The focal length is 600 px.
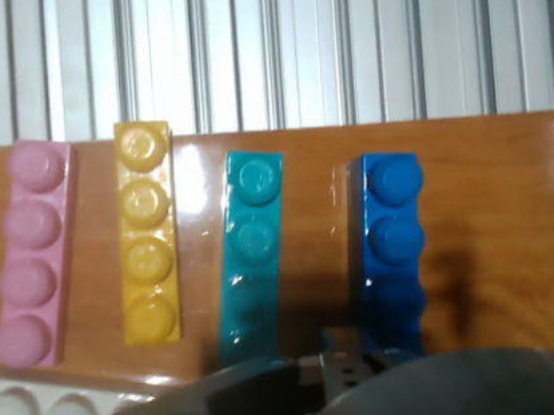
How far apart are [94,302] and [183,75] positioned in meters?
0.148

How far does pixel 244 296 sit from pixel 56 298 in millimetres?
108

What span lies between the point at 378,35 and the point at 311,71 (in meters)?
0.048

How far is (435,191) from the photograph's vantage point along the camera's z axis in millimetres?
382

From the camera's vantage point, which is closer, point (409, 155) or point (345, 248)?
point (409, 155)

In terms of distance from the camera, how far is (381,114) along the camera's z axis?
15.04 inches

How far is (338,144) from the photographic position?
0.377 meters

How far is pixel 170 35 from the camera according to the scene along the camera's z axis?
36.9 cm

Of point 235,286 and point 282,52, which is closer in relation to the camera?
point 235,286

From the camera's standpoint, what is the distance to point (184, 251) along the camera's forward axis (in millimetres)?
362

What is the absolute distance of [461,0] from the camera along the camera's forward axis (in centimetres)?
39.0

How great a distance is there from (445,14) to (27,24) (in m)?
0.259

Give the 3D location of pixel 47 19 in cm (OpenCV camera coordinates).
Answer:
(-14.0, -11.5, 36.3)

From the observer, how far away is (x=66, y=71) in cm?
36.3

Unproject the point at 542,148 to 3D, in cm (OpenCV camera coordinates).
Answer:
(16.7, -3.7, 39.1)

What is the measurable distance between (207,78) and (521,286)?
0.233 m

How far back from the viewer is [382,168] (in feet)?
1.065

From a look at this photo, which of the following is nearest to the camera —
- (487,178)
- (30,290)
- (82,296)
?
(30,290)

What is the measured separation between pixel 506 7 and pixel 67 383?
1.156ft

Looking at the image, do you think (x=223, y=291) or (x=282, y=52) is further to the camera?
(x=282, y=52)

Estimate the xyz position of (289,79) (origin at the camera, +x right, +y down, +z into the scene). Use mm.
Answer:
(7, -80, 376)

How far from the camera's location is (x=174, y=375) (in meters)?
0.358

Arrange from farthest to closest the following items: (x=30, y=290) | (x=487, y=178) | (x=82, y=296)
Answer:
(x=487, y=178) → (x=82, y=296) → (x=30, y=290)
